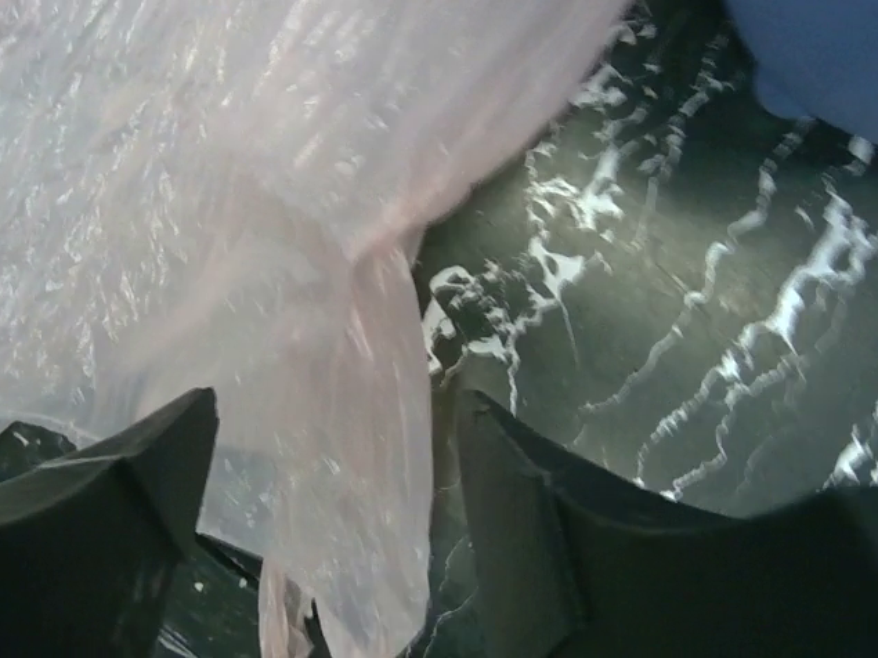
The trash bin seen at <856, 65> is fixed. To meet it, should the trash bag seen at <163, 202> go farther from the camera or closer to the camera? Reply with one of those two words. Return JSON. -> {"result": "closer"}
To back off from the trash bin seen at <856, 65>, should the gripper slide right or left? Return JSON. -> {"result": "left"}
Would a person carrying the trash bin seen at <856, 65> over to the trash bag seen at <163, 202> have to move it toward the right or the left side of the photo? Return JSON. -> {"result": "left"}
which way does the trash bag seen at <163, 202> move in the image to get to the trash bin seen at <856, 65>, up or down? Return JSON. -> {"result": "up"}
